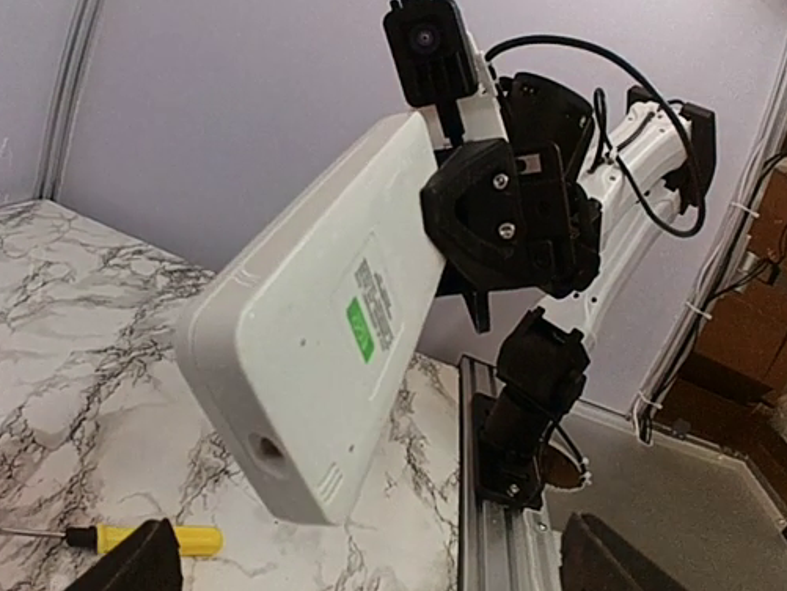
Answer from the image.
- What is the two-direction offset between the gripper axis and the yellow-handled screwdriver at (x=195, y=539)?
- 10.8 centimetres to the left, 18.3 centimetres down
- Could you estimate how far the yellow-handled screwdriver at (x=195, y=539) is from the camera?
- roughly 29.3 centimetres
